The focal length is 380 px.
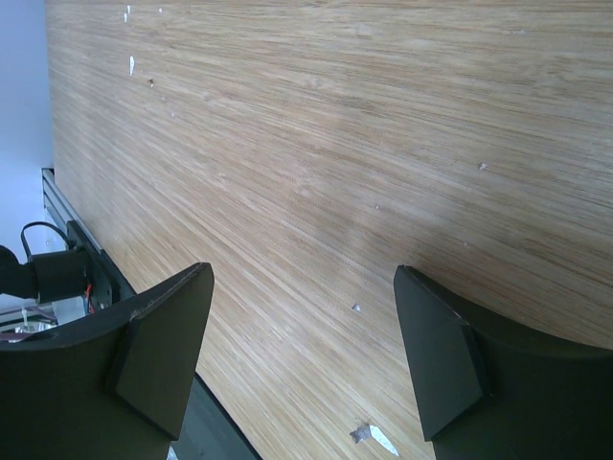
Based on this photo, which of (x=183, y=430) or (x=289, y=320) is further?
(x=183, y=430)

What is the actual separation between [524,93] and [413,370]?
0.095 meters

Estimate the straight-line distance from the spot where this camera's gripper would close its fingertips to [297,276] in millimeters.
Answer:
52

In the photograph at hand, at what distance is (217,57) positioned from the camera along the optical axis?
231 millimetres

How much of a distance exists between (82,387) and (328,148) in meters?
0.135

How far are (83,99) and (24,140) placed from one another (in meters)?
0.294

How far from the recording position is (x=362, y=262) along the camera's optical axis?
0.548ft

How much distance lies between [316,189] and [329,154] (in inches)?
0.72

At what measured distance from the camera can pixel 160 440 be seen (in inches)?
3.97

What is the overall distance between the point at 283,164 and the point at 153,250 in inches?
7.99

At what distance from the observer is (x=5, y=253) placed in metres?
0.417

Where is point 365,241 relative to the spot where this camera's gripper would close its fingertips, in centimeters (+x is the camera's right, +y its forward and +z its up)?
(2.8, 1.5, 1.3)

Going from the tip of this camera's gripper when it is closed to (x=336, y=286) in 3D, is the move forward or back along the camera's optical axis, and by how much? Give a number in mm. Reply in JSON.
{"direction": "forward", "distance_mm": 31}

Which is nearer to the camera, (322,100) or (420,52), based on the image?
(420,52)

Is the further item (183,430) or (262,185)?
(183,430)

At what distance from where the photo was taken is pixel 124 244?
0.401 metres

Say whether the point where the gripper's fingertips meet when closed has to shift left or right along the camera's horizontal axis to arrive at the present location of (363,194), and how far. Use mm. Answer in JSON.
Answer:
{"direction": "right", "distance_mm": 27}

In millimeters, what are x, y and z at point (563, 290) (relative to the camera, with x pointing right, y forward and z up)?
(77, 112, -18)

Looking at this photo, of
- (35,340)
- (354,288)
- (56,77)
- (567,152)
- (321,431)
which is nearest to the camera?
(35,340)

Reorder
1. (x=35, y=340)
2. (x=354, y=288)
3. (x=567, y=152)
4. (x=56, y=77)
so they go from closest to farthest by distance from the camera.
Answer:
(x=35, y=340) < (x=567, y=152) < (x=354, y=288) < (x=56, y=77)

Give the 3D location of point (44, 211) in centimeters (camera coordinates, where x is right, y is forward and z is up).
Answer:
(-50.4, 71.1, 3.5)

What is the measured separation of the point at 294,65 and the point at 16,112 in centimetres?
65.8

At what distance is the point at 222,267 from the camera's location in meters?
0.256

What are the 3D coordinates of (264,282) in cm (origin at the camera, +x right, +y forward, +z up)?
(-2.6, 22.3, -3.1)

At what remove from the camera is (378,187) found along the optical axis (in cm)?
15.6

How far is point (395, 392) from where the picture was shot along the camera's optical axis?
0.533 ft

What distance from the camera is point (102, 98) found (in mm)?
398
